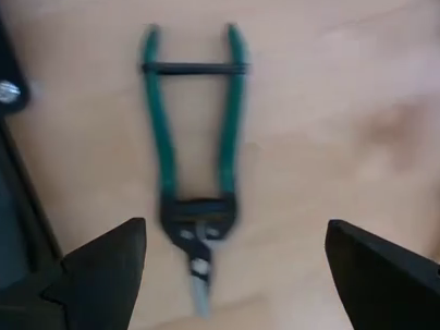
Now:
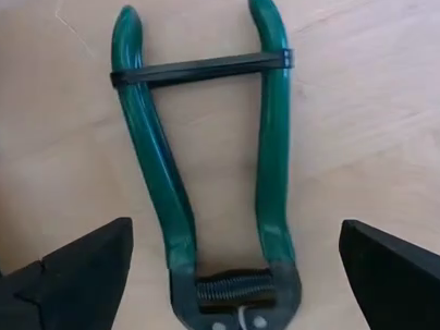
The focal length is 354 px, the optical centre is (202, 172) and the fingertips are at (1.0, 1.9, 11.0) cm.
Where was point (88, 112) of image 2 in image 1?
[114, 82]
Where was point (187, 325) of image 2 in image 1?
[166, 232]
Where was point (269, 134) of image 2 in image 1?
[230, 113]
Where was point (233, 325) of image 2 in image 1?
[196, 232]
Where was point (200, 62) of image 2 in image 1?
[194, 64]
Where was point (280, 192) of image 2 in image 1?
[232, 148]
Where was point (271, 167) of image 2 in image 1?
[229, 136]
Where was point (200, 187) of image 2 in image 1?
[181, 139]
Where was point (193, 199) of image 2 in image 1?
[176, 149]
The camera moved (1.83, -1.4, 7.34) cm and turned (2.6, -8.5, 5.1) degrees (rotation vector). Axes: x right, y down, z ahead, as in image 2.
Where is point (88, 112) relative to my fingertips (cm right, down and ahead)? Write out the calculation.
Match in image 1: (114, 82)
Lens distortion: small
Corrected for the turn = (114, 82) rotated by (-2.6, 8.5, -5.1) degrees = (162, 107)
Disparity in x = 162 − 88 = 74 px
Pixels from centre = 162 − 202 = -40 px
Depth = (focal length × move right − pixels from centre × move ahead) ÷ disparity = (354 × 1.83 − (-40) × 7.34) ÷ 74 = (647.82 − (-293.6)) ÷ 74 = 941.42 ÷ 74 = 12.7 cm
Right of the camera = (x − centre x) × depth ÷ focal length = (88 − 202) × 12.7 ÷ 354 = -4.1 cm
Down from the camera = (y − centre y) × depth ÷ focal length = (112 − 172) × 12.7 ÷ 354 = -2.2 cm
From the fingertips = (right, down, depth) − fingertips = (-4.1, -2.2, 12.7) − (1.0, 1.9, 11.0) = (-5.1, -4.1, 1.7) cm
Between the fingers? no
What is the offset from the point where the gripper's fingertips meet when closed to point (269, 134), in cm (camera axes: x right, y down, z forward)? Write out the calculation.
Match in image 1: (230, 113)
Lens distortion: small, but the parallax is too slight for a reliable depth
Estimated depth ≈ 11.1 cm
Right of the camera = (x − centre x) × depth ÷ focal length = (269 − 202) × 11.1 ÷ 354 = 2.1 cm
Down from the camera = (y − centre y) × depth ÷ focal length = (134 − 172) × 11.1 ÷ 354 = -1.2 cm
From the fingertips = (right, down, depth) − fingertips = (2.1, -1.2, 11.1) − (1.0, 1.9, 11.0) = (1.1, -3.1, 0.1) cm
Between the fingers? no
